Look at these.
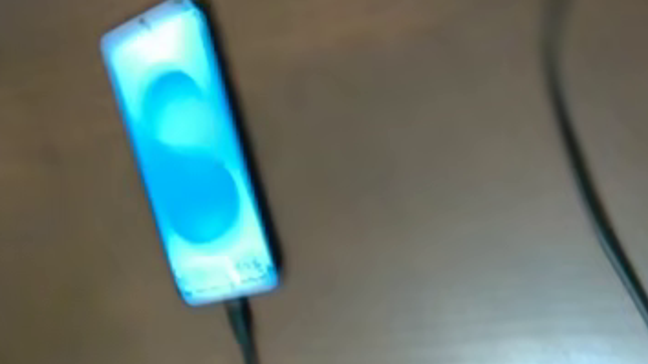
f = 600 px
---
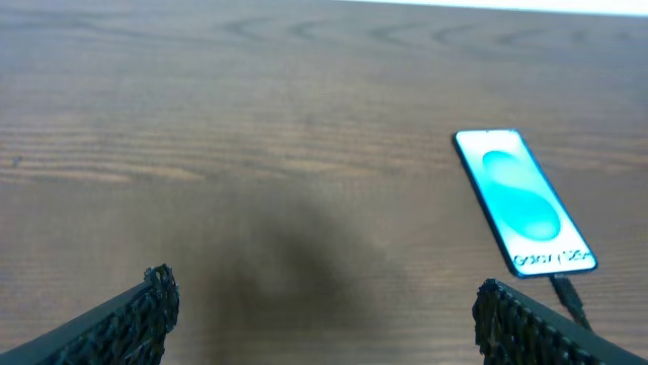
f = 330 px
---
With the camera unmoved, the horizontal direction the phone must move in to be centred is left.
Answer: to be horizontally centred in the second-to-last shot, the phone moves right.
